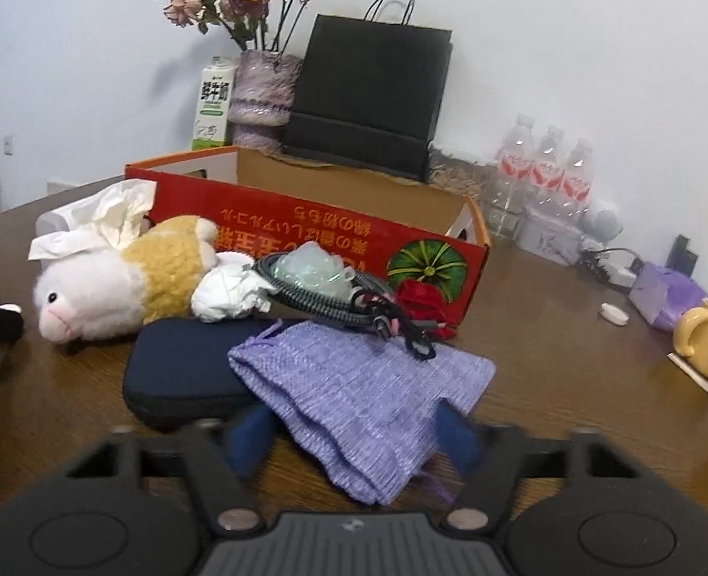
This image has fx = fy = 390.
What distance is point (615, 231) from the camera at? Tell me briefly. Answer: Around 61.2 centimeters.
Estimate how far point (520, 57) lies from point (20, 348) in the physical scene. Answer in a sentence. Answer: I get 83.1 centimeters.
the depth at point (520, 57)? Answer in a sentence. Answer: Point (520, 57) sits about 60.6 centimeters away.
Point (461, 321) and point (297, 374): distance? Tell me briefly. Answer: Roughly 18.4 centimeters.
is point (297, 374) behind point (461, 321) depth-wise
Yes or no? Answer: No
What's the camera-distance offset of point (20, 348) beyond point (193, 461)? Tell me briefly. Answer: Around 10.3 centimeters deeper.
